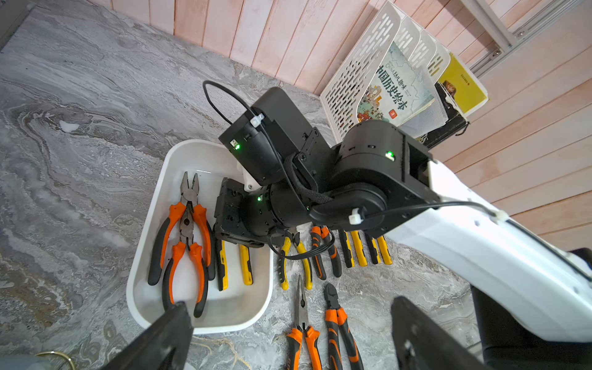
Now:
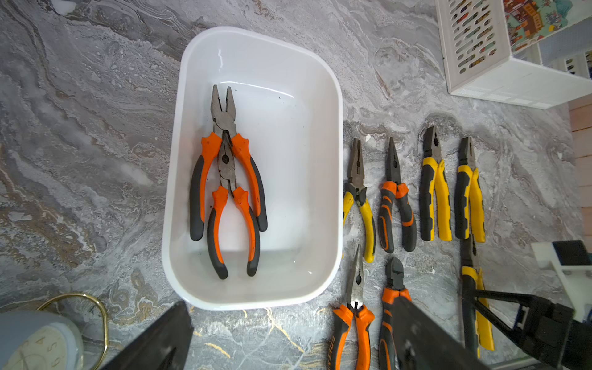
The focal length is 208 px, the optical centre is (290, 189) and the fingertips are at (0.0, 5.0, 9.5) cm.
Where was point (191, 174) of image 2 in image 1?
[157, 231]
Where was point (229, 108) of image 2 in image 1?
[194, 186]
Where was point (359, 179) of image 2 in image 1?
[293, 227]
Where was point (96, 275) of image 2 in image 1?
[70, 332]
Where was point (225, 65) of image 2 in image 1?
[192, 159]
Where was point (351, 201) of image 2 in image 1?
[289, 243]
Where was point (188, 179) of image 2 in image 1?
[155, 235]
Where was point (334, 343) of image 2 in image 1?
[290, 364]
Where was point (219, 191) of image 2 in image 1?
[179, 245]
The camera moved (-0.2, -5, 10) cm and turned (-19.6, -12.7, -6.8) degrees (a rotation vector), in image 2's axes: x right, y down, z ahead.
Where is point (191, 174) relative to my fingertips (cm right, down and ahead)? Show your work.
Match in image 1: (157, 231)
Lens distortion: small
Without the rotation = (157, 231) rotated by (19.6, 12.7, 6.8) degrees = (215, 146)
Disparity in y = 146 − 174 = -28 px
Pixels from centre = 146 − 189 = -43 px
Depth = (focal length × move down − pixels from centre × move ahead) / disparity = (208 × (-5) − (-43) × 10) / (-28) = (-1040 − (-430)) / (-28) = -610 / (-28) = 21.8 cm
Right of the camera ≈ -10.5 cm
Down from the camera ≈ -1.4 cm
Offset = (right, down, depth) − fingertips = (-10.5, -1.4, 21.8) − (0.0, 5.0, 9.5) = (-10.5, -6.4, 12.3) cm
Between the fingers? no
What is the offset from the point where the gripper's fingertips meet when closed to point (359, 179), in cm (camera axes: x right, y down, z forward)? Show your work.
Match in image 1: (293, 227)
Lens distortion: small, but non-square pixels can throw off triangulation
Depth by eye ≈ 28.9 cm
Right of the camera ≈ 9.5 cm
Down from the camera ≈ -1.2 cm
Offset = (right, down, depth) − fingertips = (9.5, -1.2, 28.9) − (0.0, 5.0, 9.5) = (9.5, -6.2, 19.4) cm
Between the fingers? no
